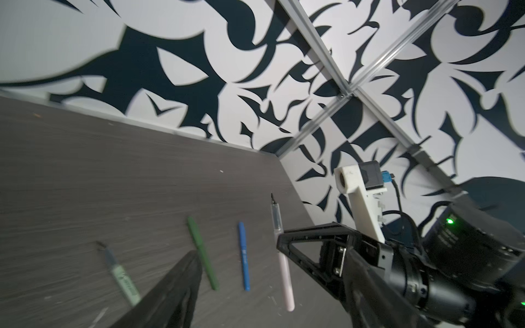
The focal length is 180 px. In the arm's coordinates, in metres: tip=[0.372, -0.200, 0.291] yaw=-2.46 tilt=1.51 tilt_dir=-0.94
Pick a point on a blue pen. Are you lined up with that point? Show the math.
Blue pen: pixel (241, 224)
Spot straight below the gripper: below the picture
Gap right in the picture ~ 0.141 m
Gap up in the picture ~ 0.261 m
Picture right, in the arm's axes = (cos(yaw), sin(yaw)) = (cos(-2.46), sin(-2.46)) = (-0.777, -0.630)
Picture up, in the arm's axes = (-sin(yaw), cos(yaw)) = (0.630, -0.777)
Move = gap right * picture right + gap up * picture up = 0.141 * (-0.777, -0.630) + 0.261 * (0.630, -0.777) = (0.055, -0.292) m
Goal = tip + move = (0.372, -0.200) + (0.055, -0.292) = (0.427, -0.492) m
Distance to move = sqrt(0.055**2 + (-0.292)**2) = 0.297 m
Lined up (within 0.02 m)? 0.297 >= 0.02, so no
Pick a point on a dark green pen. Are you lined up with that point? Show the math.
Dark green pen: pixel (194, 229)
Spot straight below the gripper: below the picture
Gap right in the picture ~ 0.033 m
Gap up in the picture ~ 0.190 m
Picture right, in the arm's axes = (cos(yaw), sin(yaw)) = (cos(-2.46), sin(-2.46)) = (-0.777, -0.630)
Picture up, in the arm's axes = (-sin(yaw), cos(yaw)) = (0.630, -0.777)
Move = gap right * picture right + gap up * picture up = 0.033 * (-0.777, -0.630) + 0.190 * (0.630, -0.777) = (0.094, -0.168) m
Goal = tip + move = (0.372, -0.200) + (0.094, -0.168) = (0.466, -0.368) m
Distance to move = sqrt(0.094**2 + (-0.168)**2) = 0.193 m
Lined up (within 0.02 m)? 0.193 >= 0.02, so no
